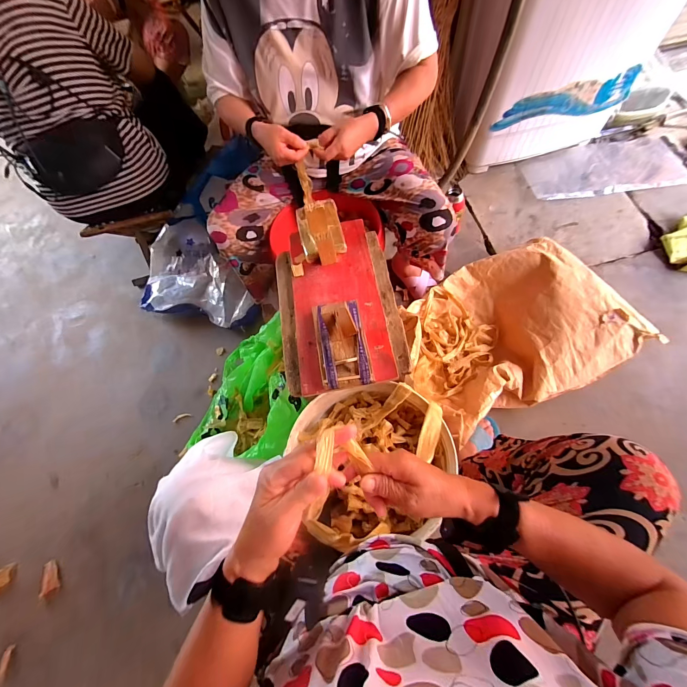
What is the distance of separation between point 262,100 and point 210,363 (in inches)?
30.11

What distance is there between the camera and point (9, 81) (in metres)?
0.73

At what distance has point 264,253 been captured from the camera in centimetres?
88.7

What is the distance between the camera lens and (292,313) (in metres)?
0.61

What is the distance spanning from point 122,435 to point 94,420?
0.13m

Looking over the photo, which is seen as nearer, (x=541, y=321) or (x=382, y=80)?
(x=382, y=80)

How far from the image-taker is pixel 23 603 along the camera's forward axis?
788 millimetres

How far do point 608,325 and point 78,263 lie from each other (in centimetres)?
193.8

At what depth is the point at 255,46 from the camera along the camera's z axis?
0.63 meters

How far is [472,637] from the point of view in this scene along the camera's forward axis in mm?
286

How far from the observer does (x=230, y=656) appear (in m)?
0.29

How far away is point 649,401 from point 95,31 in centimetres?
179.3

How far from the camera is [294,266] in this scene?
2.107ft

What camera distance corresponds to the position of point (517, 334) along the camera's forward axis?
91.5 centimetres

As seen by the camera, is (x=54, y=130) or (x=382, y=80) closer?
(x=382, y=80)

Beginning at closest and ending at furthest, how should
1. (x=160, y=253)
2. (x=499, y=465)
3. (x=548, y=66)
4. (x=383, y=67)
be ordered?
(x=499, y=465)
(x=383, y=67)
(x=548, y=66)
(x=160, y=253)

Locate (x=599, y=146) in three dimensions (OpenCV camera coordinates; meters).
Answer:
(0.970, -0.745, 1.165)

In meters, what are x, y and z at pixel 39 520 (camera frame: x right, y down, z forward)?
(-0.870, 0.507, 0.880)

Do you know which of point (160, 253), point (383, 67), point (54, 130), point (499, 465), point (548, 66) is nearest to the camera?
point (499, 465)

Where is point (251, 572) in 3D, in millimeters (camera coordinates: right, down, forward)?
(-86, 215, 289)

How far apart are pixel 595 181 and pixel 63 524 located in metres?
2.02

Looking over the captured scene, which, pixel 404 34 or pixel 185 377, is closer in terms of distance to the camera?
pixel 404 34

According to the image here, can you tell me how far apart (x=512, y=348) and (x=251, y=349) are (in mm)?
775
